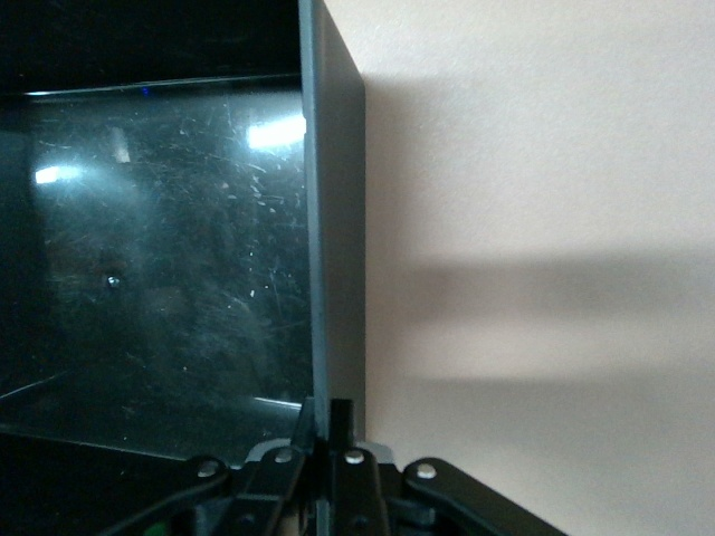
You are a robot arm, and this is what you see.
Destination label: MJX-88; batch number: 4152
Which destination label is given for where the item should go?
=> The destination label is MJX-88.
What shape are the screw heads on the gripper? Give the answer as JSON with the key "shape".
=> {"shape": "round"}
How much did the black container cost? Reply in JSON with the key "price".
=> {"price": "can't tell from the photo"}
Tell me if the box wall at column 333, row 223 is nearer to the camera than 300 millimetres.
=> yes
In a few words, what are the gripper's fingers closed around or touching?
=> the container's side wall
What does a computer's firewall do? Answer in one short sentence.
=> It filters network traffic to block unwanted connections.
